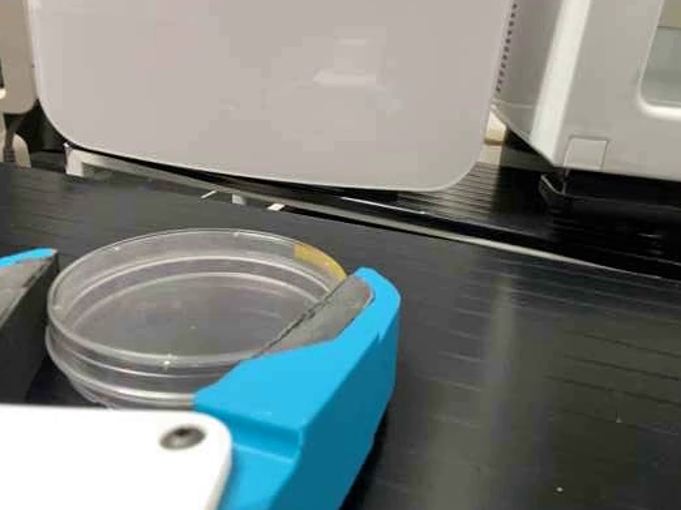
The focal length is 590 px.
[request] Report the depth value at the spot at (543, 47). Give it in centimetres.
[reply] Approximately 31.5 centimetres.
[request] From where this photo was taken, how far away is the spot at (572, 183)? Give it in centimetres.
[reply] The spot at (572, 183) sits about 31.0 centimetres away.
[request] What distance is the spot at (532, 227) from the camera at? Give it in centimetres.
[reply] The camera is 32.8 centimetres from the spot at (532, 227).
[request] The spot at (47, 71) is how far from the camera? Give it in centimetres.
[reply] Around 37.0 centimetres.
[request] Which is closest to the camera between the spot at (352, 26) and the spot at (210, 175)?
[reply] The spot at (352, 26) is closer.
